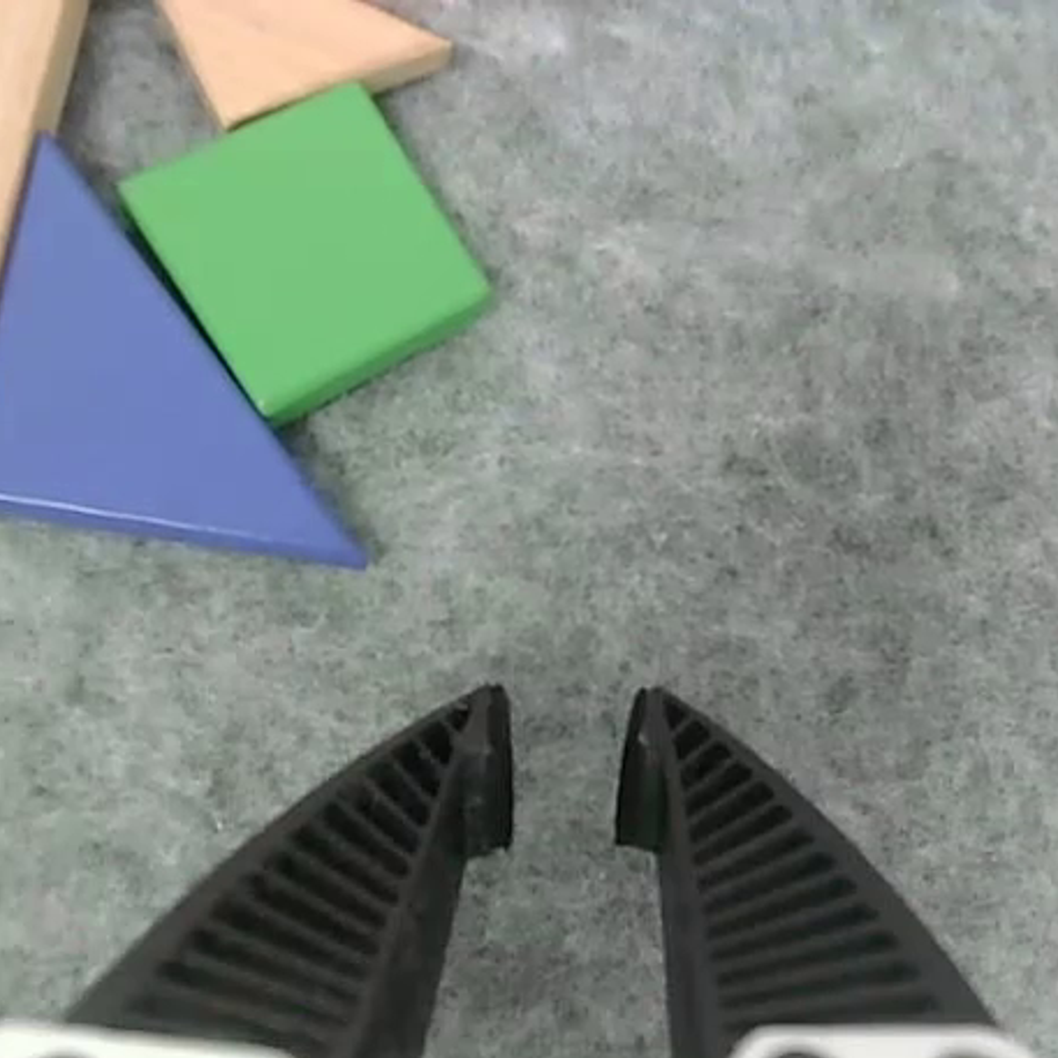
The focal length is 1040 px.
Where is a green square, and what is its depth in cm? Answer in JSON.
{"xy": [299, 232], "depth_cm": 13.8}
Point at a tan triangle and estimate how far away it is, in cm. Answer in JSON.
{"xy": [258, 56], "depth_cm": 14.1}
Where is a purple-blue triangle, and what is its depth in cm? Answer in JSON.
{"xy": [109, 422], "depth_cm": 12.7}
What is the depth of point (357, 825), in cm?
10.3
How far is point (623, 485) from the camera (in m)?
0.153
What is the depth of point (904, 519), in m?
0.163
